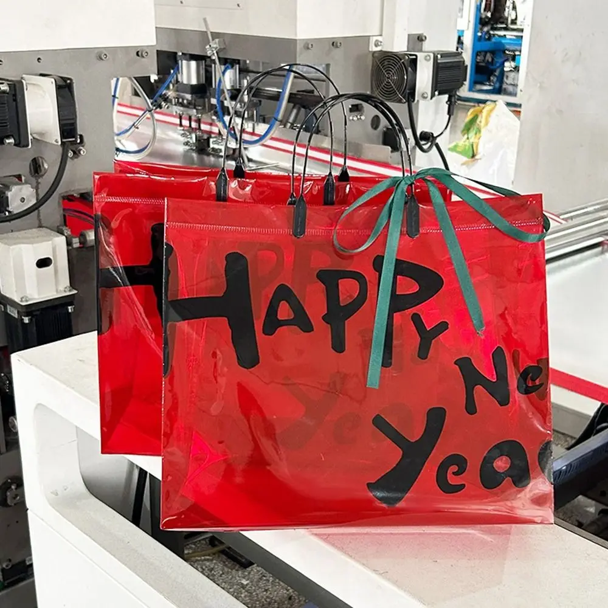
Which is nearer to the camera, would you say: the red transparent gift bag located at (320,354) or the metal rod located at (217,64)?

The red transparent gift bag

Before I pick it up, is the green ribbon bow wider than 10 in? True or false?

False

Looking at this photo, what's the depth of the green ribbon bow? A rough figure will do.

Approx. 38 in

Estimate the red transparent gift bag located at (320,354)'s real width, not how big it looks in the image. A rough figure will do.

Approx. 13 in

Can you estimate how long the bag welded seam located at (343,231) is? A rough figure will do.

Approx. 12 in

